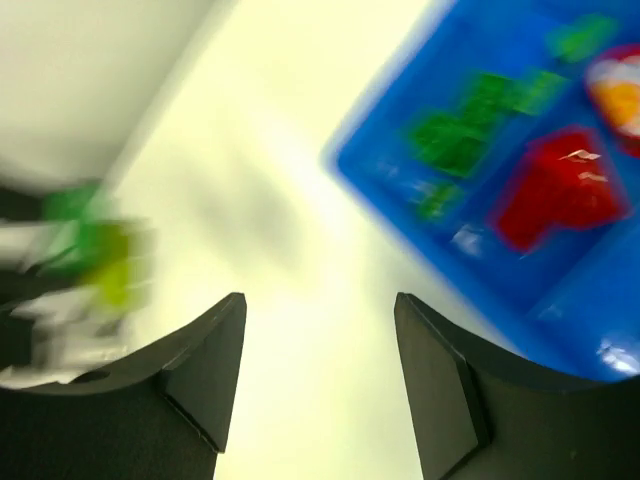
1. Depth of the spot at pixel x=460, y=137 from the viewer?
28.7 cm
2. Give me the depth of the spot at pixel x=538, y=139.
26.0 cm
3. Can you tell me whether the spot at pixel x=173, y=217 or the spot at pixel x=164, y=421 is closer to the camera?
the spot at pixel x=164, y=421
